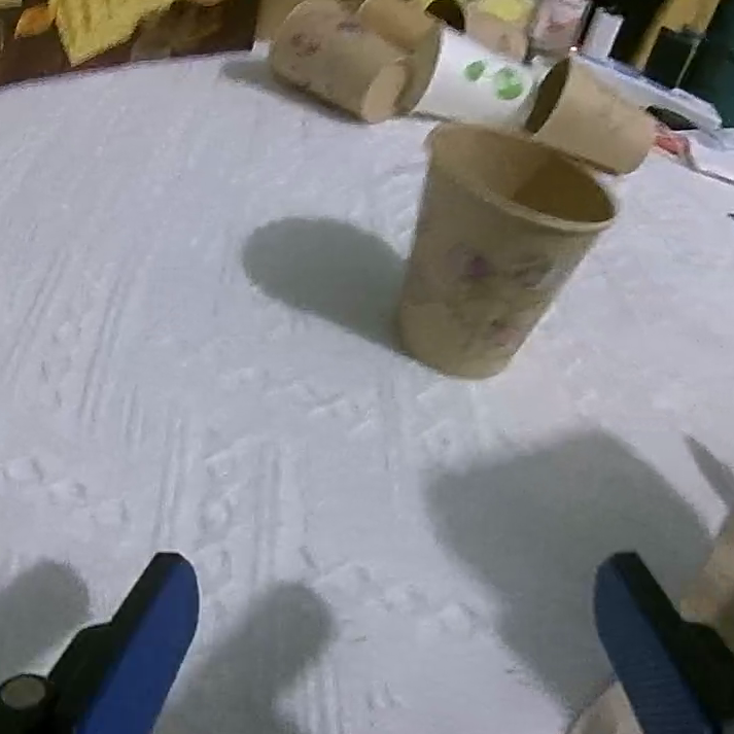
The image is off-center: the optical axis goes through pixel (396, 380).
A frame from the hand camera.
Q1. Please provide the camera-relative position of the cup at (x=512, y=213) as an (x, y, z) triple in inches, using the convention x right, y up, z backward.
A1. [1.5, 2.2, -7.5]

